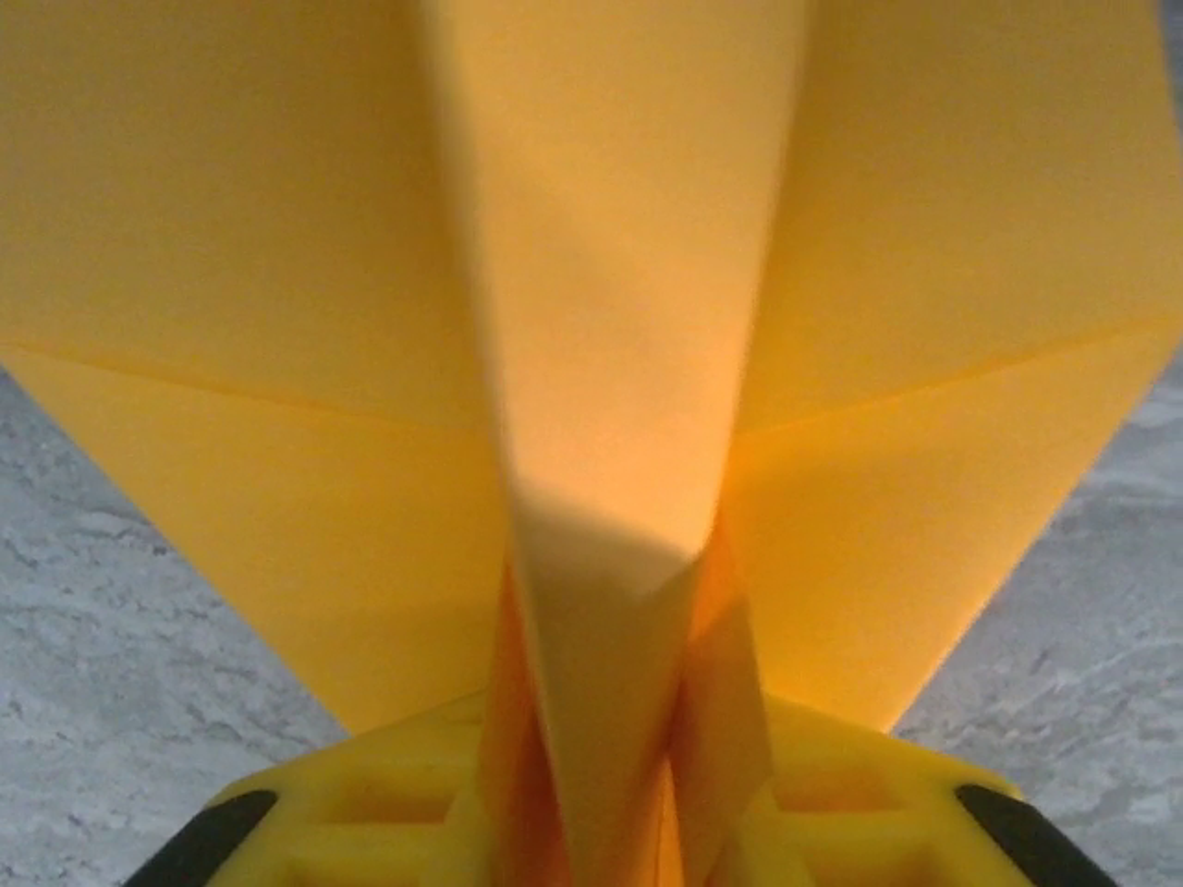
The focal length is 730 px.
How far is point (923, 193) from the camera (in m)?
0.07
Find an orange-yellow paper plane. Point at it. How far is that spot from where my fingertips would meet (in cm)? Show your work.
Where the fingertips would meet: at (610, 717), depth ≈ 9.3 cm
Orange-yellow paper plane: at (610, 374), depth ≈ 5.6 cm
Forward = object depth - fingertip depth = 5.6 - 9.3 = -3.7 cm
Right of the fingertips ≈ -0.1 cm
Down from the fingertips ≈ -4.0 cm
Total distance = √(forward² + right² + down²) = √((-3.7)² + (-0.1)² + (-4.0)²) = 5.4 cm
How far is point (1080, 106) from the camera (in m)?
0.07
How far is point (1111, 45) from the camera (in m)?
0.07
